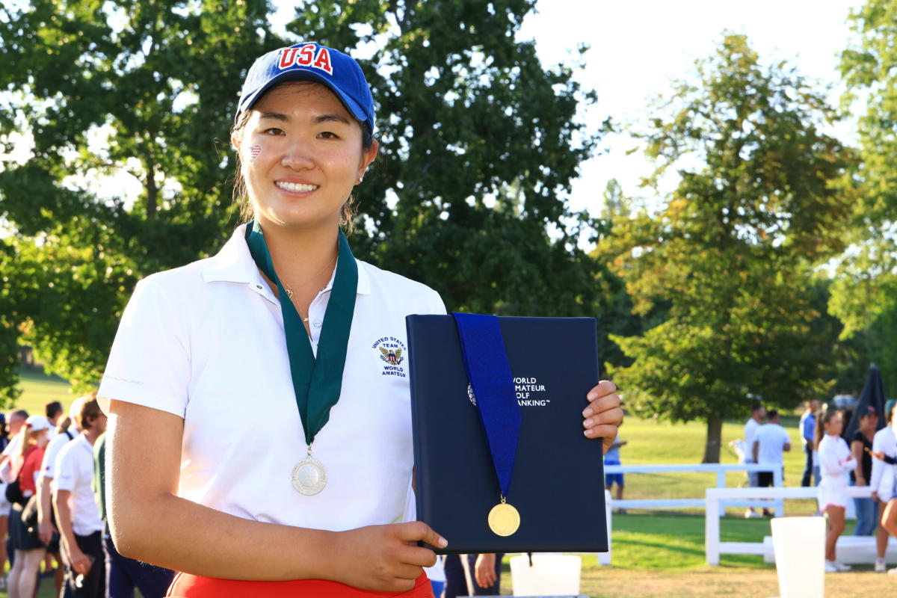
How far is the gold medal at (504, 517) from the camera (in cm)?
218.6
